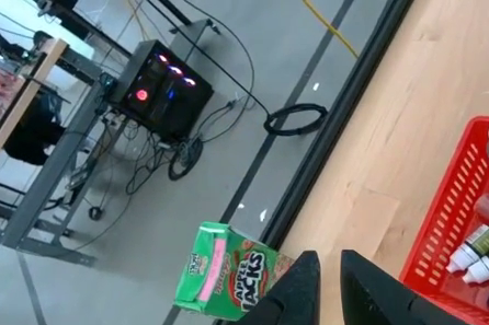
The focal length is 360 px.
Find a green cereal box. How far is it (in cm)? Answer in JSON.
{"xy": [235, 268], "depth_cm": 30.8}
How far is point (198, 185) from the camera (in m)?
2.11
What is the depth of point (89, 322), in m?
2.23
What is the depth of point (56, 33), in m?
2.62
